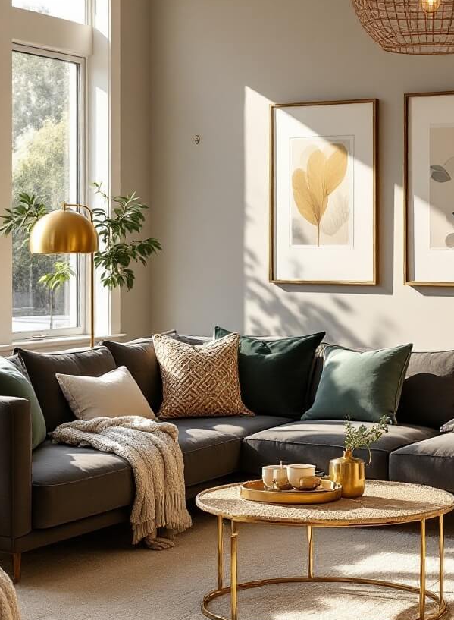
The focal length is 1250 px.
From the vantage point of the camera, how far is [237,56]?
26.1 ft

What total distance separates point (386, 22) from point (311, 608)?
3070 mm

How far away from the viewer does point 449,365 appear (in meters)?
6.31

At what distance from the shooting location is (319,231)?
7.69 meters

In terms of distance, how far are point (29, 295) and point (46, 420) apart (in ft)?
6.15

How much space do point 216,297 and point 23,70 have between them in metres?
1.85

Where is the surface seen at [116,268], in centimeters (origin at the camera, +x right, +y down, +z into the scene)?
(-67, -25, 757)

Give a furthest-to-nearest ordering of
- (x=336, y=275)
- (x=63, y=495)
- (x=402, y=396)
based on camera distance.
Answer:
(x=336, y=275)
(x=402, y=396)
(x=63, y=495)

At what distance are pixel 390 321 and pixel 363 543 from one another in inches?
89.5

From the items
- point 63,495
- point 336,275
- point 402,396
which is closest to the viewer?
point 63,495

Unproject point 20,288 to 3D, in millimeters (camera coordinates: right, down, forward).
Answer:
(-1207, -123, 7333)

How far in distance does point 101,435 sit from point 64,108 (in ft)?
9.65

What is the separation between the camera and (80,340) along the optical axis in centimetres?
776

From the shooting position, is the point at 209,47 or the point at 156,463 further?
the point at 209,47

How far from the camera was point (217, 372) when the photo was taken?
21.4 ft

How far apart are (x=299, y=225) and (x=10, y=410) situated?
3.40 meters

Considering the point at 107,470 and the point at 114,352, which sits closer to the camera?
the point at 107,470

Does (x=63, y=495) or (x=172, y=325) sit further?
(x=172, y=325)

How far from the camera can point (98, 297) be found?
7.96 m

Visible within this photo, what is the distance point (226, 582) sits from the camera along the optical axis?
15.5 feet

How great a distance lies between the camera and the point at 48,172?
7644 millimetres

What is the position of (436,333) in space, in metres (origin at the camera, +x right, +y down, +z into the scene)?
(1.23, 0.14, 7.36)

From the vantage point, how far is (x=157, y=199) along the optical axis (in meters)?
8.27
